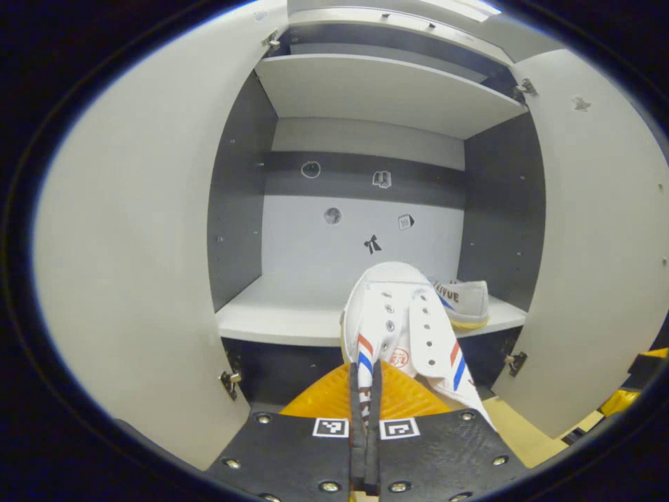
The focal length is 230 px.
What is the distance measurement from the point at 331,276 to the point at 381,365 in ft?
0.92

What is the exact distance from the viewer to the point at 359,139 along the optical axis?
0.35 m

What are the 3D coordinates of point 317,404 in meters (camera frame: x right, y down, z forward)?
(-0.011, 0.082, 0.082)

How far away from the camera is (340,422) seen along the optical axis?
0.06m

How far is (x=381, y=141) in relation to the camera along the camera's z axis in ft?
1.16

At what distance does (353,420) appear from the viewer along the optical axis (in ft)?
0.22

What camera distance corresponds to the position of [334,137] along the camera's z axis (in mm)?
346

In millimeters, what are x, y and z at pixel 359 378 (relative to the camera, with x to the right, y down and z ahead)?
(12, 81, 106)

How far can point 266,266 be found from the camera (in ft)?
1.25

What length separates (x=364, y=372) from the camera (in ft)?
0.36

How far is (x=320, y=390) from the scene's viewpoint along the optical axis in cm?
9.5

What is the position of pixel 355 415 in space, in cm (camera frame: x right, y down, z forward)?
(0.6, 8.0, 7.1)

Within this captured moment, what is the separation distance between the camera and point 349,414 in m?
0.07
